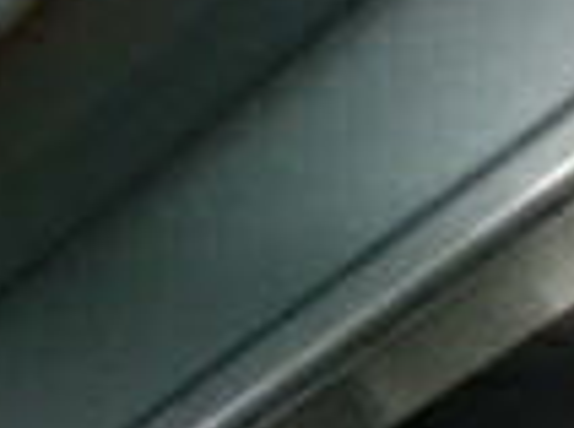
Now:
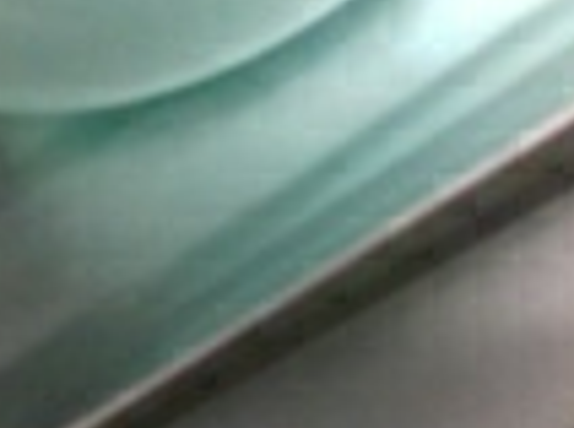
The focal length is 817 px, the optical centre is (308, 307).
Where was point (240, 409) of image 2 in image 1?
[160, 203]
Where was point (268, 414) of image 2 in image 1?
[188, 203]
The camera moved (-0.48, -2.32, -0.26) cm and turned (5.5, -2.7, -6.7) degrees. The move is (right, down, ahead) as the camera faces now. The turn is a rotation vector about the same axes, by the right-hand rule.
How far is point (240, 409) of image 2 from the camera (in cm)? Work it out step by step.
Match in image 1: (160, 203)
Lens distortion: small
With the camera's turn undone = (160, 203) rotated by (-5.5, 2.7, 6.7) degrees = (209, 268)
Parallax in y = 268 - 409 = -141 px
Pixels from centre = 268 - 307 = -39 px
Depth = (focal length * move down - pixels from centre * move ahead) / parallax = (817 * (-2.32) - (-39) * (-0.26)) / (-141) = (-1895.44 - 10.14) / (-141) = -1905.58 / (-141) = 13.5 cm
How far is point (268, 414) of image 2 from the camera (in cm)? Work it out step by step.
Match in image 1: (188, 203)
Lens distortion: small
With the camera's turn undone = (188, 203) rotated by (-5.5, 2.7, 6.7) degrees = (236, 271)
Parallax in y = 271 - 414 = -143 px
Pixels from centre = 271 - 307 = -36 px
Depth = (focal length * move down - pixels from centre * move ahead) / parallax = (817 * (-2.32) - (-36) * (-0.26)) / (-143) = (-1895.44 - 9.36) / (-143) = -1904.8 / (-143) = 13.3 cm
